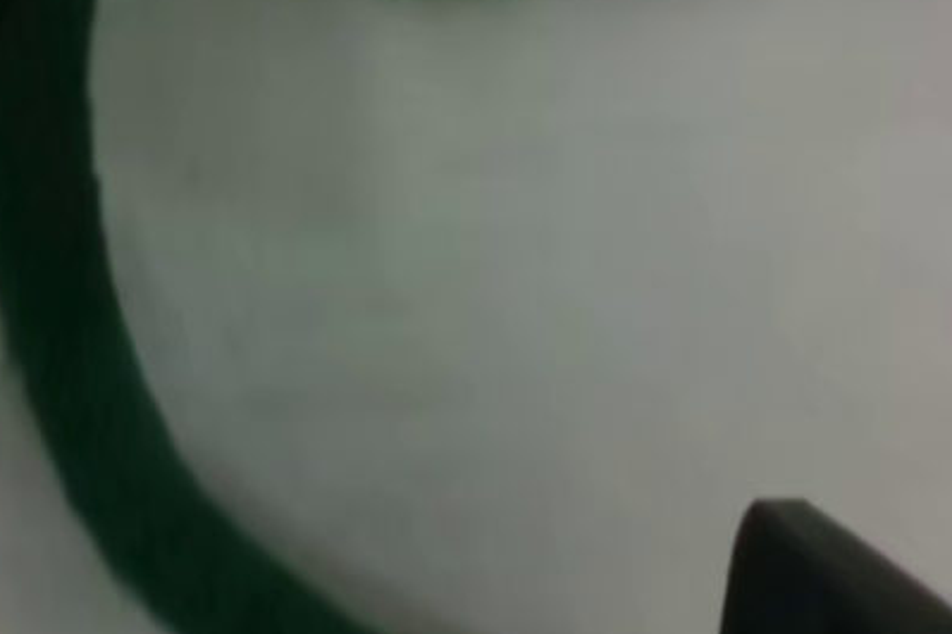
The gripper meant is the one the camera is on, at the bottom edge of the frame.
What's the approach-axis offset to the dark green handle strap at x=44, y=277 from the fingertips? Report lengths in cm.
Around 9.5 centimeters to go.
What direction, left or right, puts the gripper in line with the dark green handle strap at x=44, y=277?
Hmm, left.
